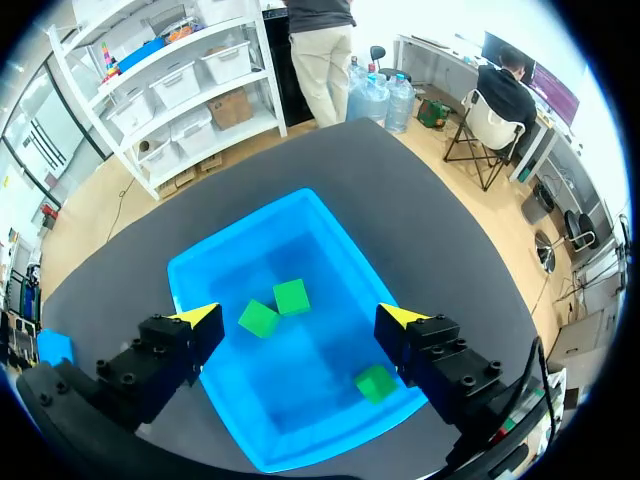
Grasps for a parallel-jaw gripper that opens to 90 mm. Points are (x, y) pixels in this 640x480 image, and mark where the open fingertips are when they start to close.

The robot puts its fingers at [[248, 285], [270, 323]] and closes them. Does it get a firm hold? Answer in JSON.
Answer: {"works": false, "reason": "finger_hits_object"}

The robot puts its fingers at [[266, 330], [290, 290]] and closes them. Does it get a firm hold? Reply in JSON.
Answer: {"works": false, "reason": "too_narrow"}

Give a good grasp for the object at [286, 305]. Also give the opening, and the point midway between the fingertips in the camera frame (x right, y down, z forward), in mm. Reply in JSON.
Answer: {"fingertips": [[266, 291], [291, 329]], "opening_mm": 51, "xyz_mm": [-31, 82, 215]}

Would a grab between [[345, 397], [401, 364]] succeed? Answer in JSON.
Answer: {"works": true}

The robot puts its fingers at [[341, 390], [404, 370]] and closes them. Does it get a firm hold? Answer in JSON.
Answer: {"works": true}

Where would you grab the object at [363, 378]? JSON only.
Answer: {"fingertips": [[351, 395], [395, 366]]}

